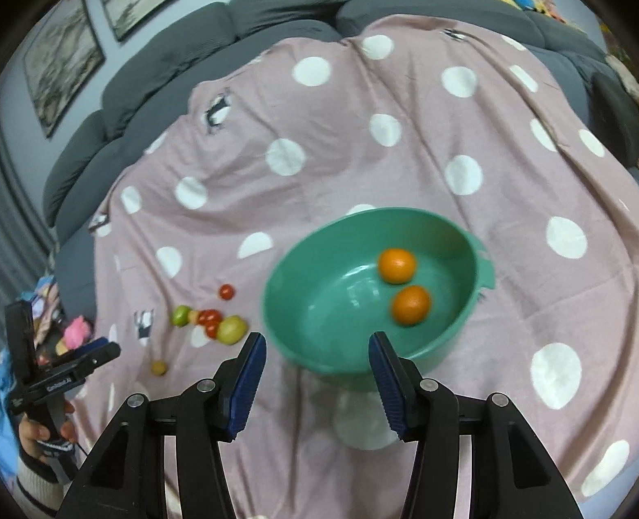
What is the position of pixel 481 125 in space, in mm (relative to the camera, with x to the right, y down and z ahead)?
(267, -227, 309)

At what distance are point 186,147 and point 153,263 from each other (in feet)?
0.846

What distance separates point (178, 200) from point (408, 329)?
1.561 feet

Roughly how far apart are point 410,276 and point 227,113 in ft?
1.407

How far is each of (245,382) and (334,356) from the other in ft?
0.592

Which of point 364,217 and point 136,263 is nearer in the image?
point 364,217

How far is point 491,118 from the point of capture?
29.4cm

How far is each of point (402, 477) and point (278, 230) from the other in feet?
1.426

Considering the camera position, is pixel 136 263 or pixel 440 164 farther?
pixel 136 263

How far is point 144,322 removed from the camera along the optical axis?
41.0 centimetres

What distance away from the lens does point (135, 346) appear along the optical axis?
15.57 inches

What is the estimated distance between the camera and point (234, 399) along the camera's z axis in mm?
69

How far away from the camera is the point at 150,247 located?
0.462 m

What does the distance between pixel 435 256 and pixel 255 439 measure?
26.6cm

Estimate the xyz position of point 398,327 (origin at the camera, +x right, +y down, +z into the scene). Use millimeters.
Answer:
(83, 70, 245)

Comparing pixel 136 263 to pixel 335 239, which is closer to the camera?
pixel 335 239

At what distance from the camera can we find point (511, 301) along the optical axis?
0.728 ft

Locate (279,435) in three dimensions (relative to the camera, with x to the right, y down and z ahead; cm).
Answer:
(-3.3, 14.6, 17.0)

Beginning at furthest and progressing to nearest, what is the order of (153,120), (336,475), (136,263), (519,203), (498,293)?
(153,120) > (136,263) > (519,203) > (498,293) > (336,475)

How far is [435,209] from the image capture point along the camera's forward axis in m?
0.371

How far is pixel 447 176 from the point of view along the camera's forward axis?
0.362 metres

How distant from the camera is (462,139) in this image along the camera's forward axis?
1.099ft

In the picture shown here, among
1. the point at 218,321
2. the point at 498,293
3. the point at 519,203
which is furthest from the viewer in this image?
the point at 218,321
